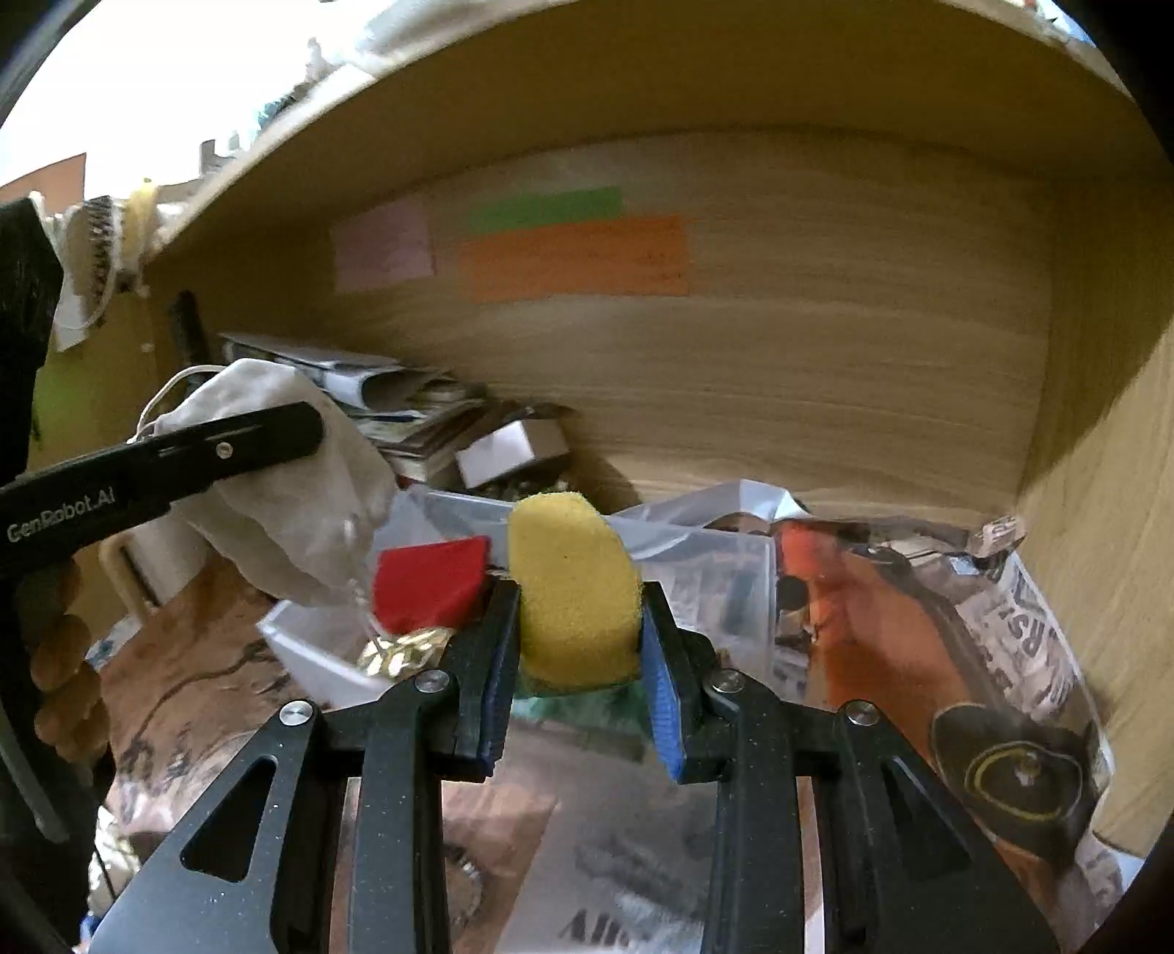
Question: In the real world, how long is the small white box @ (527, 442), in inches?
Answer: About 3.7 inches

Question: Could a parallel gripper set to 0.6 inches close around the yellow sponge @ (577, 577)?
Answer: No

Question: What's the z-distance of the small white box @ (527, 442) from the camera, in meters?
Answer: About 0.352 meters

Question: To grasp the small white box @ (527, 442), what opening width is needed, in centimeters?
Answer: About 3.6 centimeters

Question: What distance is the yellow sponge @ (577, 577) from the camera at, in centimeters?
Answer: About 11.6 centimeters

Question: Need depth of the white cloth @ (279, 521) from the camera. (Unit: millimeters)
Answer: About 120 millimeters

